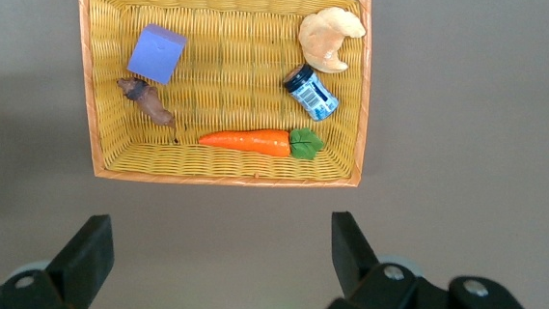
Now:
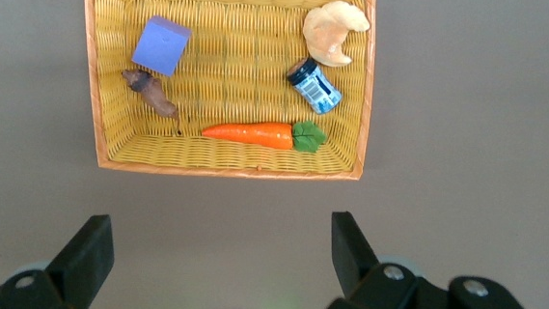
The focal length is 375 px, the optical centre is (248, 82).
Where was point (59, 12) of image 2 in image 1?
[54, 21]
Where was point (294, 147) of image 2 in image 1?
[292, 154]
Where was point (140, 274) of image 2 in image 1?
[138, 284]
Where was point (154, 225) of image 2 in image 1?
[152, 234]
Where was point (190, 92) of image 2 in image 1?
[186, 100]
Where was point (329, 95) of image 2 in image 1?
[326, 101]
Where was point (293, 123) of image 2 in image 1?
[290, 130]
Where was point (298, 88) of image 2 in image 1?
[295, 95]
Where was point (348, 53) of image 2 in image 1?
[345, 59]
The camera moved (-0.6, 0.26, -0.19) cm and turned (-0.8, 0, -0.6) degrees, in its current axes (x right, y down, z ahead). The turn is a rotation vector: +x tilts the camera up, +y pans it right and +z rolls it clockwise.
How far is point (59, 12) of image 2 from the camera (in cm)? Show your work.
Same point in image 1: (54, 21)
Lens distortion: small
With the camera's turn undone = (54, 21) rotated by (0.8, 0, 0.6) degrees = (54, 14)
Disparity in x = 54 - 59 = -5 px, too small to triangulate
Depth ≈ 56.7 cm
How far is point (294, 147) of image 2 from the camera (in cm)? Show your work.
Same point in image 1: (292, 154)
Lens distortion: small
With the camera's turn undone = (292, 154) rotated by (0.8, 0, 0.6) degrees = (291, 149)
Disparity in x = 291 - 294 = -3 px, too small to triangulate
Depth ≈ 57.7 cm
